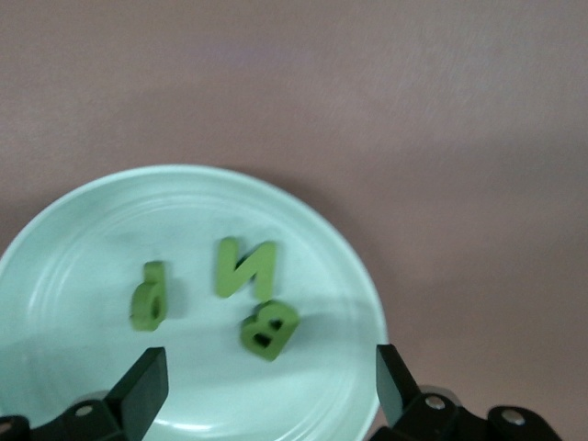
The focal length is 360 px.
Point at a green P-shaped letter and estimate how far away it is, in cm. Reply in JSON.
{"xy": [150, 302], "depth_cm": 17.3}
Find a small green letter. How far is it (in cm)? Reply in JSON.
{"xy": [266, 331], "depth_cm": 18.9}
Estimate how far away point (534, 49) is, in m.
0.178
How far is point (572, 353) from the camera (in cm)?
21.4
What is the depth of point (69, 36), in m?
0.170
